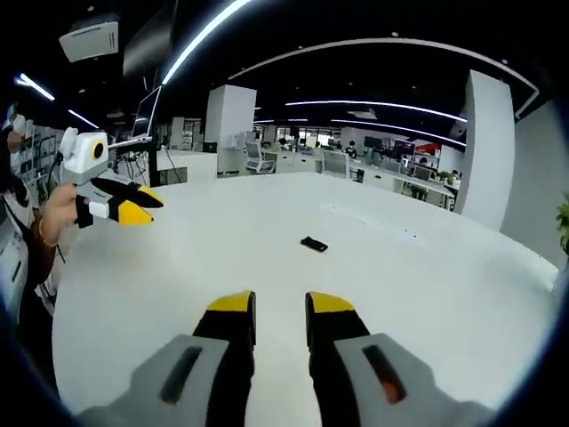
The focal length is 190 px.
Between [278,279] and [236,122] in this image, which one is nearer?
[278,279]

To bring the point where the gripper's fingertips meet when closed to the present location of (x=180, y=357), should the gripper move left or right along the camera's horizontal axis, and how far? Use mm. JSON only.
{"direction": "left", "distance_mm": 49}

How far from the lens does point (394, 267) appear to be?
0.262 meters

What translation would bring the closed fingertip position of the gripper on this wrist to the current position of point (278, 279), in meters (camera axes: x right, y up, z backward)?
(-0.018, -0.029, -0.097)

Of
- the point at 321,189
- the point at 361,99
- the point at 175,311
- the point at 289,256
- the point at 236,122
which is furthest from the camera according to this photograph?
the point at 236,122

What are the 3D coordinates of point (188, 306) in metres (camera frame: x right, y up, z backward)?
(-0.099, -0.098, -0.160)

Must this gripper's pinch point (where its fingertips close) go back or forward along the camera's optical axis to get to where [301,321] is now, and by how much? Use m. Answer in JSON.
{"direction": "forward", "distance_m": 0.037}

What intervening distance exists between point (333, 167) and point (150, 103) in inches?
90.39

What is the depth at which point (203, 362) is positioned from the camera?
46mm

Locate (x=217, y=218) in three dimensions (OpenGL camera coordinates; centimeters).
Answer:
(-13.7, -1.2, -37.2)

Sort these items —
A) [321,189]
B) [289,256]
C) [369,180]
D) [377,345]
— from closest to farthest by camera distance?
[377,345], [289,256], [321,189], [369,180]

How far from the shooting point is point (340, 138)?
489.4cm

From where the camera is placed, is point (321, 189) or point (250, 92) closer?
point (321, 189)

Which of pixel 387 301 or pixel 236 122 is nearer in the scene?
pixel 387 301

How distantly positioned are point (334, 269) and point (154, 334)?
24.1 cm

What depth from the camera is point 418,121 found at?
359.2 centimetres

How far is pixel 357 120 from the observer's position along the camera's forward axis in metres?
4.507

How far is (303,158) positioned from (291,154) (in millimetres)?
314

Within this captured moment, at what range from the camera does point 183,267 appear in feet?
0.712

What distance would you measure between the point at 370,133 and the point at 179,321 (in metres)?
5.543

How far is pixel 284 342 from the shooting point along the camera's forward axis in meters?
0.139

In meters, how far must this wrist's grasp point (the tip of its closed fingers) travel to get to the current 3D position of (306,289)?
0.093

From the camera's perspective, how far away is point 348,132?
475.9cm

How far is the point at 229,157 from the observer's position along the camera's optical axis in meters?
4.531

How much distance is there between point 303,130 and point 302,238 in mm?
5461

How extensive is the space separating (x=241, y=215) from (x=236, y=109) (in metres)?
4.870

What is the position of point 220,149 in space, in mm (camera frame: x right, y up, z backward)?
(-1586, 1587, -4371)
